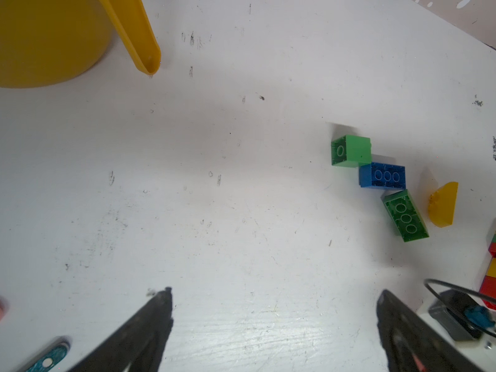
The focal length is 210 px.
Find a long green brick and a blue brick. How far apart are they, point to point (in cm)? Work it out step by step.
Long green brick: pixel (401, 208), depth ≈ 29.4 cm
Blue brick: pixel (378, 174), depth ≈ 28.7 cm
Offset in the image plane ≈ 5.7 cm
Depth offset = 29.4 - 28.7 = 0.7 cm
Distance = sqrt(offset in the image plane^2 + depth offset^2) = sqrt(5.7^2 + 0.7^2) = 5.7 cm
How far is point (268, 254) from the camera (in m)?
0.240
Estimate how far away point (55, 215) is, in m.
0.180
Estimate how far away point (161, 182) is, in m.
0.211
